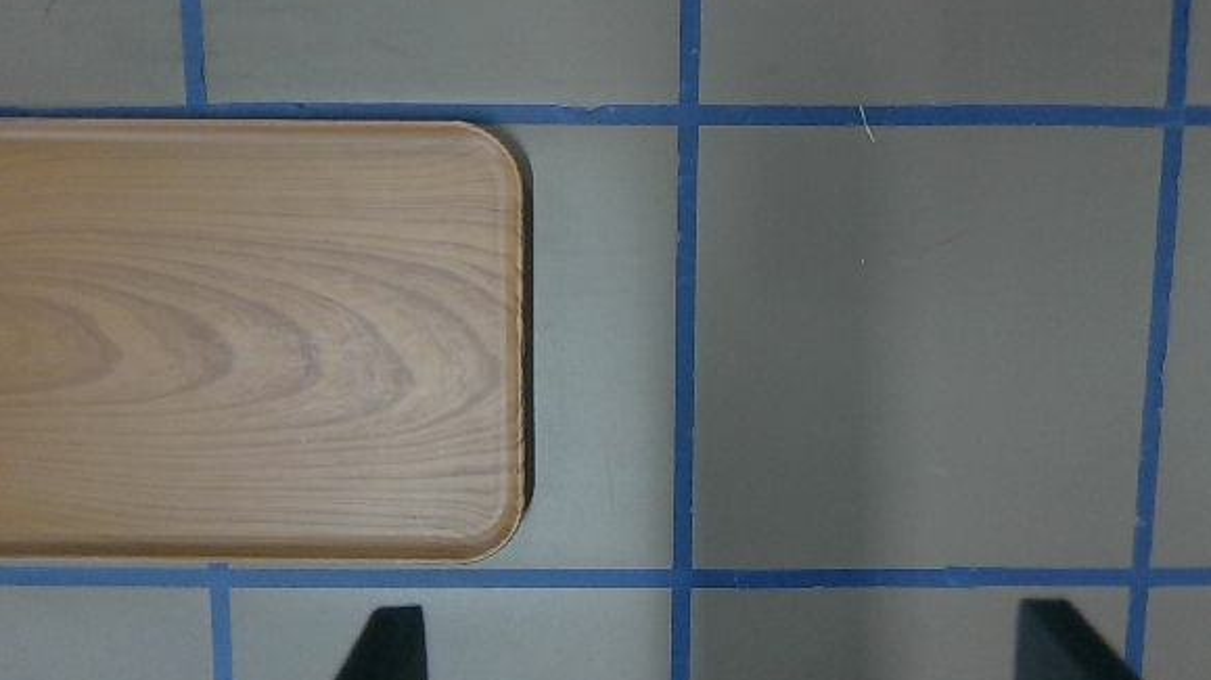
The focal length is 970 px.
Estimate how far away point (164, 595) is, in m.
0.508
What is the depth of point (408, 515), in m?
0.502
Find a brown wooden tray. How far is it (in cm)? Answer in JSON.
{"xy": [235, 342], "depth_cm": 49.2}
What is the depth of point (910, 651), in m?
0.515
